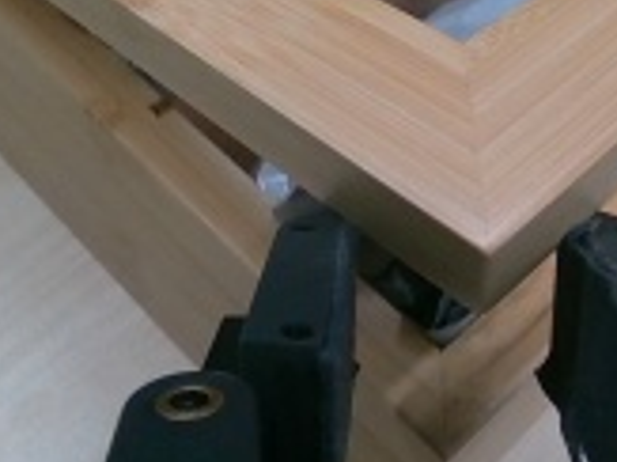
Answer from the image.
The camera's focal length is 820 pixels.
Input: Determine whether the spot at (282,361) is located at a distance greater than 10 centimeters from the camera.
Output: no
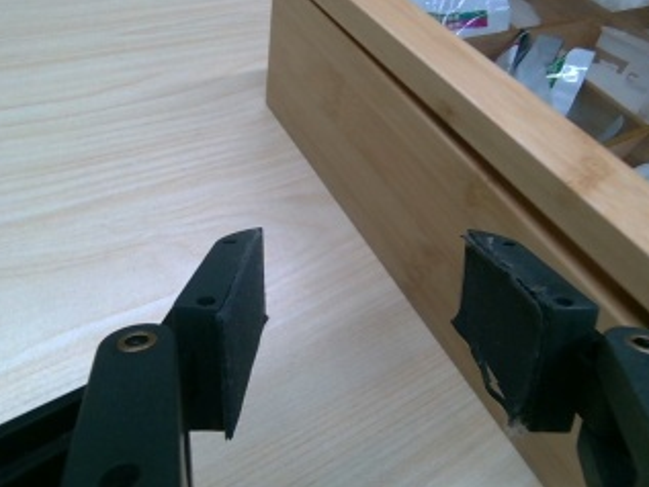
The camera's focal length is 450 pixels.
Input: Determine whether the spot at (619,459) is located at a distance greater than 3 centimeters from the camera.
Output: yes
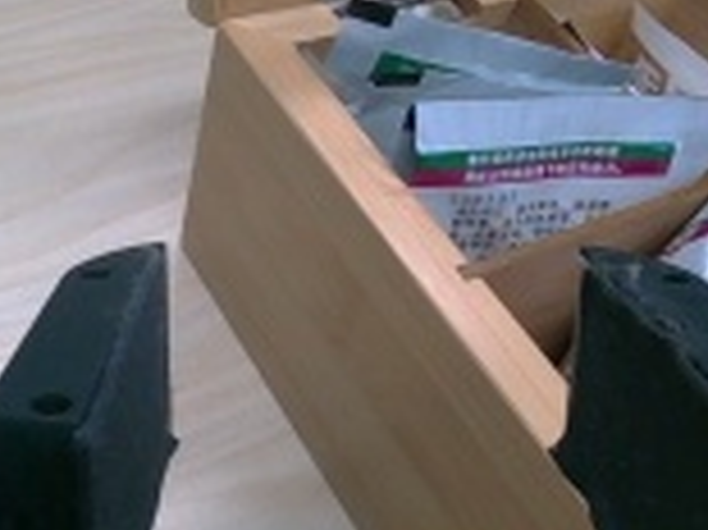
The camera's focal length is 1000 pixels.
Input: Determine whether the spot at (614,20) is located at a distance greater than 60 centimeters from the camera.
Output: no
